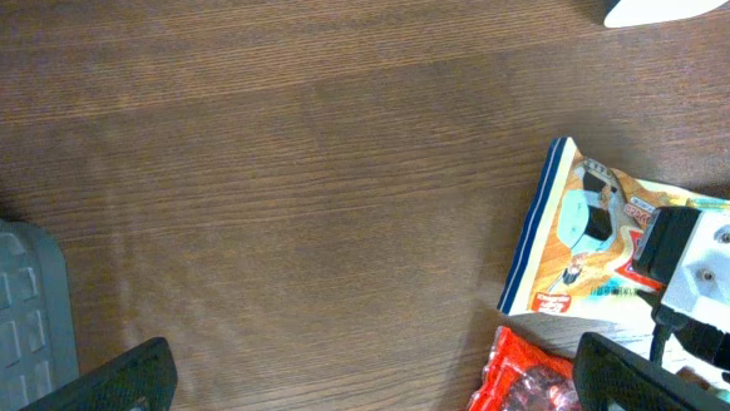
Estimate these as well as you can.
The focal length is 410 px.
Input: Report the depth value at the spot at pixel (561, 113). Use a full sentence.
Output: From where the picture was taken, the spot at pixel (561, 113) is about 31.8 cm away.
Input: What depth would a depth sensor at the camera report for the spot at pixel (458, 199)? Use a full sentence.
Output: The spot at pixel (458, 199) appears at a camera distance of 32.4 cm.
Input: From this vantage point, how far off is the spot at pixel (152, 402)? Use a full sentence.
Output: The scene depth at the spot at pixel (152, 402) is 8.7 cm.
